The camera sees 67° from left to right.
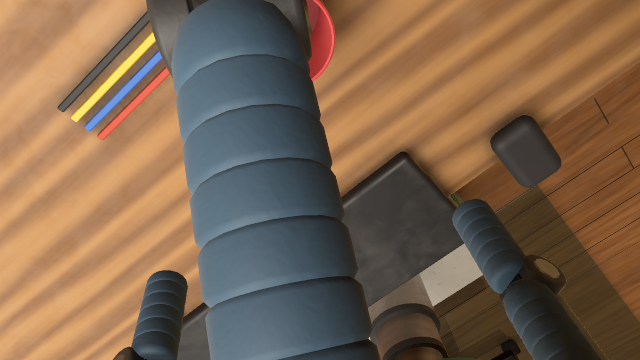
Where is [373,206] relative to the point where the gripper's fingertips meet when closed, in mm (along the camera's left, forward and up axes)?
(-75, 444, -36)

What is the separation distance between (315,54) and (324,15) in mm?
36

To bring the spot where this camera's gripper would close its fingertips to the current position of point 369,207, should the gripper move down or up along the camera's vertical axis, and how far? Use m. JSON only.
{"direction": "down", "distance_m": 0.037}

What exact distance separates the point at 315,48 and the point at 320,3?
77mm

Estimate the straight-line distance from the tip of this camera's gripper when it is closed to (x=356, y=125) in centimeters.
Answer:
40.9

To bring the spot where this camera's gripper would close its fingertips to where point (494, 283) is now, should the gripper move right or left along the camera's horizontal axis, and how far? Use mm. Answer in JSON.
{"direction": "right", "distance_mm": 66}

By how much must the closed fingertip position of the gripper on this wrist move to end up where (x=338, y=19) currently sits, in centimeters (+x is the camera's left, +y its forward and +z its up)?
(-2.6, 32.9, 16.4)

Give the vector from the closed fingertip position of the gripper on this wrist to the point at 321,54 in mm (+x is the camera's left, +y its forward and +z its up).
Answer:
(-8, 270, 113)

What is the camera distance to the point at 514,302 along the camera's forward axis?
153 mm

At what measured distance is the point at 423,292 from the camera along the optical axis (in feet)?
3.741

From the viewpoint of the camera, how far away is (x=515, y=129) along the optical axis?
0.580 meters

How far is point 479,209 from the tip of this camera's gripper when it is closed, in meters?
0.069

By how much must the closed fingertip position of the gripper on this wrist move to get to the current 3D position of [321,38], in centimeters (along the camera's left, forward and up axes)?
(-0.8, 28.7, 13.2)

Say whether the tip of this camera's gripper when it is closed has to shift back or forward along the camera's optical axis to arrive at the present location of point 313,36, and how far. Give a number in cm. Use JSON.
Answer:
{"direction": "forward", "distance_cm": 31.8}

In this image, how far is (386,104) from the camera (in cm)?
56.7

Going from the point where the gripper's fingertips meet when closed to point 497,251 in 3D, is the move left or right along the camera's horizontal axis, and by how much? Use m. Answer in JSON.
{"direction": "right", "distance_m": 0.068}

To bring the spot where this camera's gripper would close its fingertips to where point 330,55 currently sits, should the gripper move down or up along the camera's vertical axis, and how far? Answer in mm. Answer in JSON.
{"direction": "up", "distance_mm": 105}

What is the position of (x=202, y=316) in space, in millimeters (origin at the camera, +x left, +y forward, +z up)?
(167, 693, -194)

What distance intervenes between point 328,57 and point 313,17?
3.80 inches

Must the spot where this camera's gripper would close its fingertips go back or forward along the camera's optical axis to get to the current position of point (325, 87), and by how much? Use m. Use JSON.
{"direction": "forward", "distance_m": 0.370}
